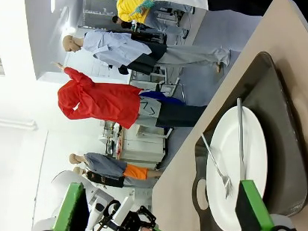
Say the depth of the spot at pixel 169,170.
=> About 1.12 m.
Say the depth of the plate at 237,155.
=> About 0.53 m.
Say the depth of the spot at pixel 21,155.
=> About 5.05 m.
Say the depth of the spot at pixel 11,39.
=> About 3.70 m.
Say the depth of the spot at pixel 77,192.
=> About 0.12 m.
